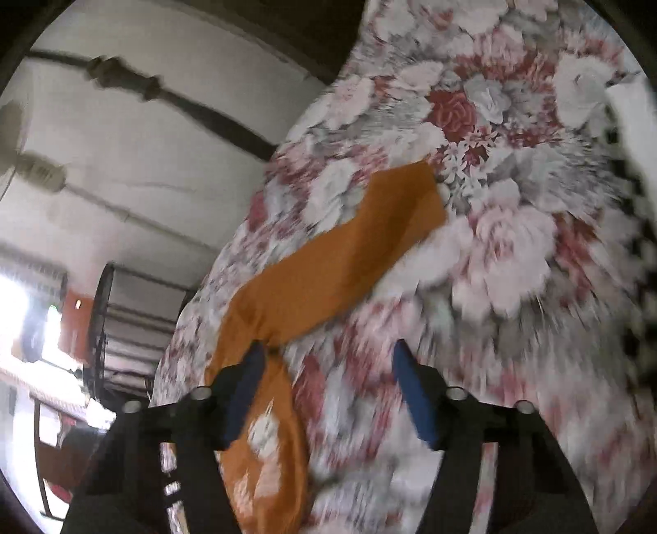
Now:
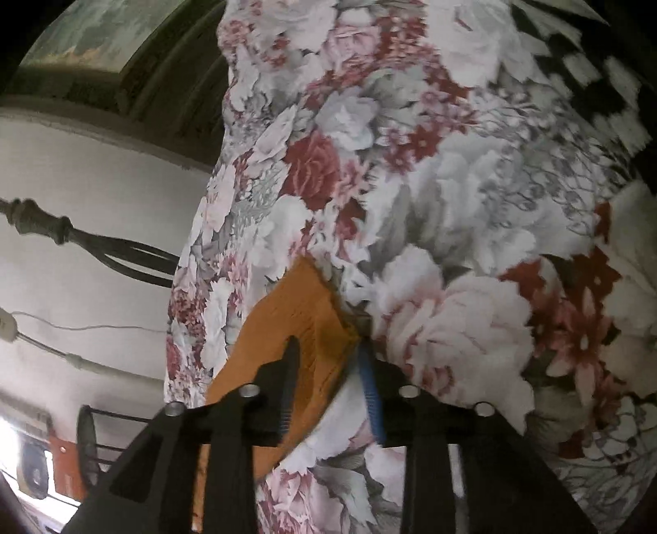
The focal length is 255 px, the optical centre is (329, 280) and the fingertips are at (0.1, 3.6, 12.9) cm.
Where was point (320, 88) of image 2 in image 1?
[468, 64]
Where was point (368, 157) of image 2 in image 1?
[497, 129]
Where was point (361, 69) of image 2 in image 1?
[504, 72]
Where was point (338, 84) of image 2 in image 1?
[484, 70]
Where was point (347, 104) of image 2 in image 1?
[490, 90]
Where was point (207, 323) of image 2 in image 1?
[315, 189]
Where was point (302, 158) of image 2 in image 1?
[444, 104]
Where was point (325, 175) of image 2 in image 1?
[462, 123]
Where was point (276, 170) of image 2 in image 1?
[419, 102]
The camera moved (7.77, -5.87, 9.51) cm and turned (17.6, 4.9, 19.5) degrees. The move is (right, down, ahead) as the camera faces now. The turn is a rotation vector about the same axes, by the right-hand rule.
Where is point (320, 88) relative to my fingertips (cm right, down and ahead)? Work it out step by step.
In image 1: (468, 64)
Lens distortion: too large to triangulate
Estimated depth ≈ 19.5 cm
Right of the camera ≈ -0.9 cm
Down from the camera ≈ -18.5 cm
From the fingertips = (right, down, depth) − fingertips = (-0.9, -18.5, 19.5) − (0.1, 3.6, 12.9) = (-1.0, -22.1, 6.6) cm
Between the fingers? no
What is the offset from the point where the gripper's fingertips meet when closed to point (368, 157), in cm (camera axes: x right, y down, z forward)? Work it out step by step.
In image 1: (497, 129)
Lens distortion: too large to triangulate
Estimated depth ≈ 14.7 cm
Right of the camera ≈ 2.5 cm
Down from the camera ≈ -7.8 cm
From the fingertips = (right, down, depth) − fingertips = (2.5, -7.8, 14.7) − (0.1, 3.6, 12.9) = (2.4, -11.4, 1.8) cm
Between the fingers? no
